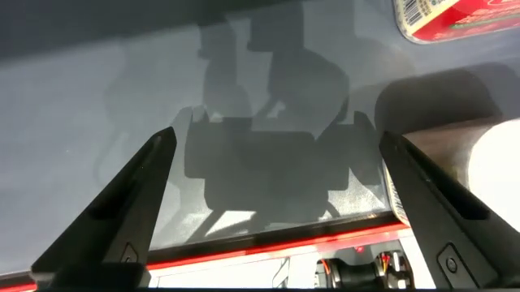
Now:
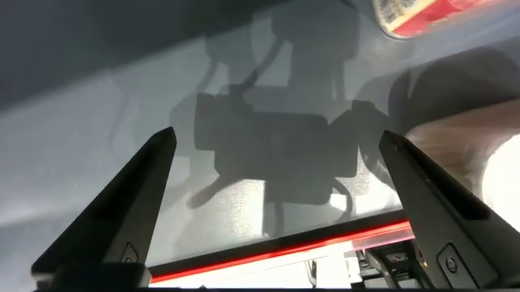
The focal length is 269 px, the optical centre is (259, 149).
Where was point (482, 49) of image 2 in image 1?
[488, 62]
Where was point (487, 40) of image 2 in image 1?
[493, 54]
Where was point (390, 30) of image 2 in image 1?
[410, 33]
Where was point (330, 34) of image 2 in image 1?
[353, 33]
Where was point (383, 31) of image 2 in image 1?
[401, 36]
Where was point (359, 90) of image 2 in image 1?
[376, 87]
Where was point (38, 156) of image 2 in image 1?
[30, 118]
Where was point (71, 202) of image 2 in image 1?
[58, 171]
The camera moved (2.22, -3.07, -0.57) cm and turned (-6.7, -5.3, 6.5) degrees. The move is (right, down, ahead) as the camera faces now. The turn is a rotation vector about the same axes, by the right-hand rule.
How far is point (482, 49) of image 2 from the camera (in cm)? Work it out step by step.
Same point in image 1: (488, 62)
Lens distortion: small
Without the rotation = (488, 62) rotated by (6.7, 5.3, -6.5) degrees = (534, -16)
Disparity in y = -16 − 49 = -65 px
Pixels from centre = -16 − 149 = -165 px
Depth = (focal length × move down − pixels from centre × move ahead) ÷ disparity = (269 × (-3.07) − (-165) × (-0.57)) ÷ (-65) = (-825.83 − 94.05) ÷ (-65) = -919.88 ÷ (-65) = 14.2 cm
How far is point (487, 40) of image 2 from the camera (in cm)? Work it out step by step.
Same point in image 1: (493, 54)
Lens distortion: small
Without the rotation = (493, 54) rotated by (6.7, 5.3, -6.5) degrees = (541, -26)
Disparity in y = -26 − 40 = -66 px
Pixels from centre = -26 − 149 = -175 px
Depth = (focal length × move down − pixels from centre × move ahead) ÷ disparity = (269 × (-3.07) − (-175) × (-0.57)) ÷ (-66) = (-825.83 − 99.75) ÷ (-66) = -925.58 ÷ (-66) = 14.0 cm
